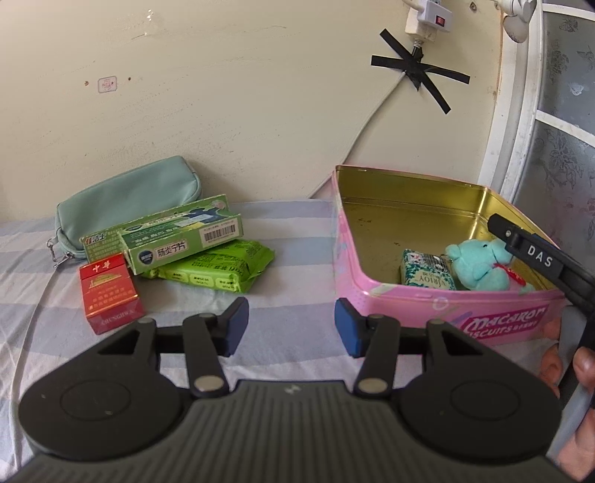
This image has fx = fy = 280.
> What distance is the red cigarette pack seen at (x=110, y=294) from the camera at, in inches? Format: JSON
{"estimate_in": 8.4}
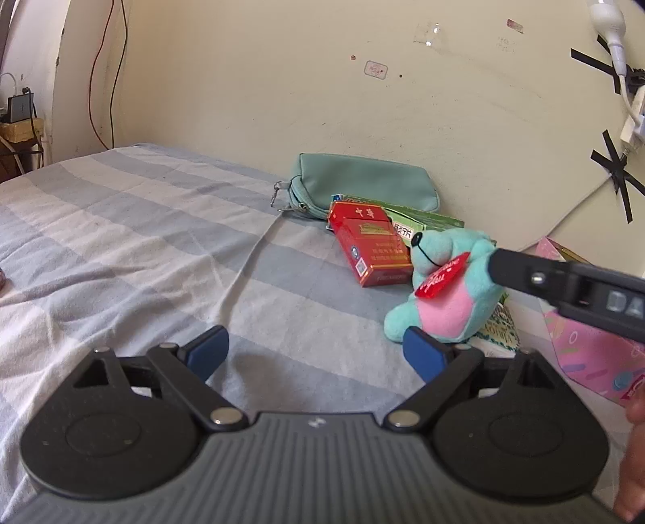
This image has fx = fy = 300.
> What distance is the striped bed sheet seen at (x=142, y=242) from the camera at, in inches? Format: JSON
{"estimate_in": 8.8}
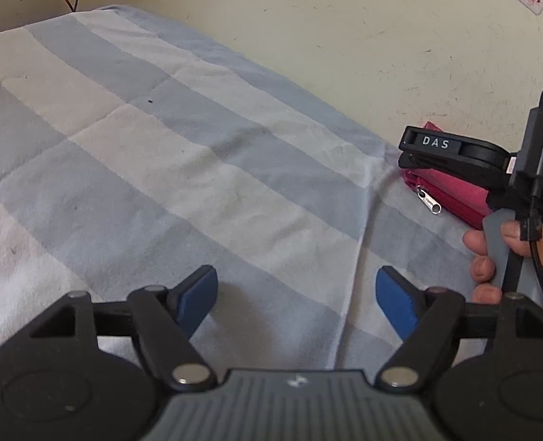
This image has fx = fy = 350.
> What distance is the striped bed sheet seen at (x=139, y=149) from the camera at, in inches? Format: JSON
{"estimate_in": 8.1}
